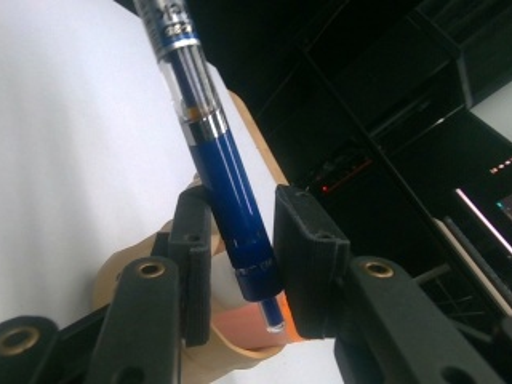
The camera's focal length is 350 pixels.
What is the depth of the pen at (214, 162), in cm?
8.8
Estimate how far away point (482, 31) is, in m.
1.653
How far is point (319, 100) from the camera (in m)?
1.354
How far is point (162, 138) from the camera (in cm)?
35.1
